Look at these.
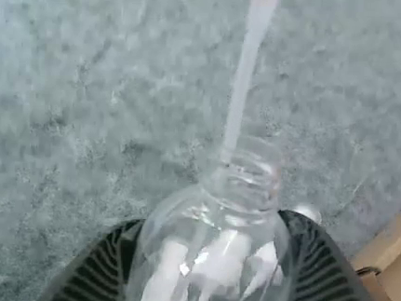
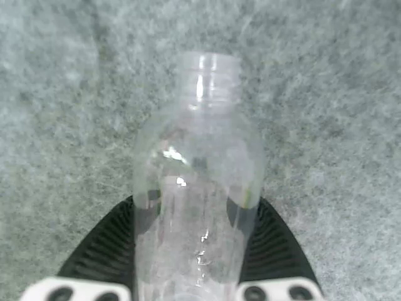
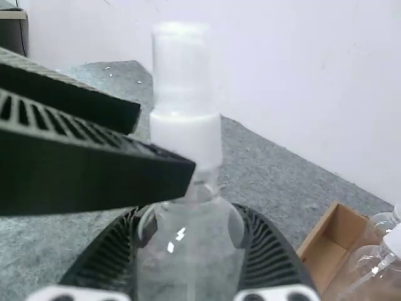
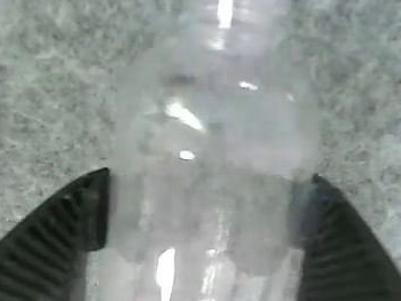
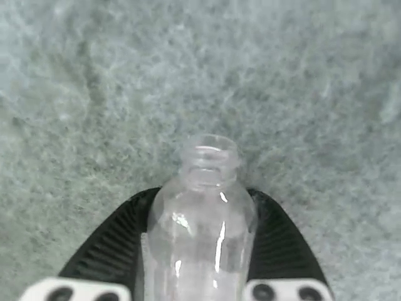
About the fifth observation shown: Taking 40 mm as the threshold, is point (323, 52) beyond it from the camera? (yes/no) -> Yes.
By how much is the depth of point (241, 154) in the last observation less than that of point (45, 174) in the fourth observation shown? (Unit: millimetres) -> 23
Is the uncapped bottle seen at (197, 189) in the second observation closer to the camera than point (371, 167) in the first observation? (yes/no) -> Yes.
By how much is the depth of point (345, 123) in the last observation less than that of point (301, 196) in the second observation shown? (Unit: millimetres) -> 27
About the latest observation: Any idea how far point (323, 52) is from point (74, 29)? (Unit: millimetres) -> 83
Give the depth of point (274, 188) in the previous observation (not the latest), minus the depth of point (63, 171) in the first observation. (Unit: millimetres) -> -93
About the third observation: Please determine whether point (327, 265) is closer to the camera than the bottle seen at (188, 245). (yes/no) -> No.
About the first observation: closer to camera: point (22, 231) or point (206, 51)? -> point (22, 231)
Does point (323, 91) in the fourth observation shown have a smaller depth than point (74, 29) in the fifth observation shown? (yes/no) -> No.
